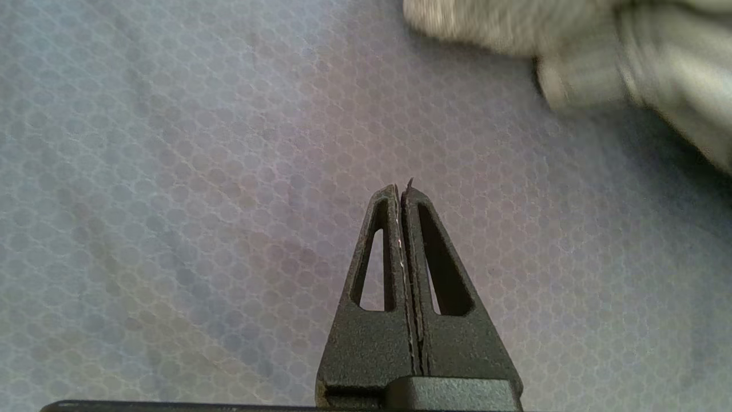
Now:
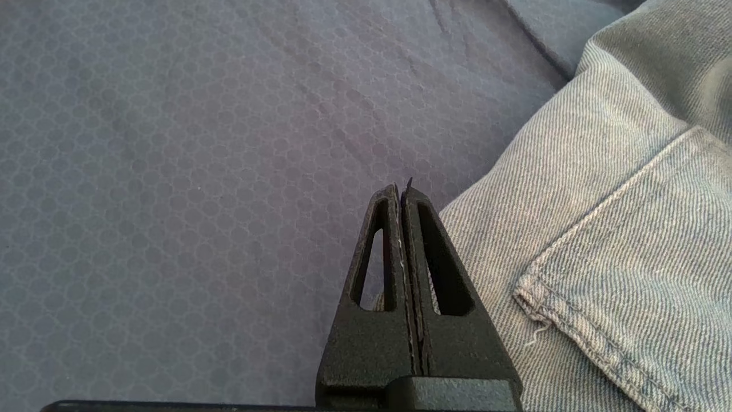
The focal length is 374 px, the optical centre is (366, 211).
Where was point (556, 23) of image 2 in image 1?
out of view
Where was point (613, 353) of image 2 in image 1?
out of view
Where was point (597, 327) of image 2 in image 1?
out of view
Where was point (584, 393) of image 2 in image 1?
out of view
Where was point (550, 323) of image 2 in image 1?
out of view
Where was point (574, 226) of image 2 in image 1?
out of view
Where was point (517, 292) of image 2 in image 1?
out of view
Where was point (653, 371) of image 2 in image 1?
out of view
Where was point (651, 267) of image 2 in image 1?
out of view
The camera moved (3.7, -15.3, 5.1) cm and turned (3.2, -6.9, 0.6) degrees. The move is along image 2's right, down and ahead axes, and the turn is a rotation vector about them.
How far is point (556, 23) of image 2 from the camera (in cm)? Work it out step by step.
Match in image 1: out of view, so can't triangulate
Estimated depth ≈ 18.0 cm
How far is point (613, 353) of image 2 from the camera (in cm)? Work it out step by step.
Match in image 1: out of view, so can't triangulate
Estimated depth ≈ 10.7 cm
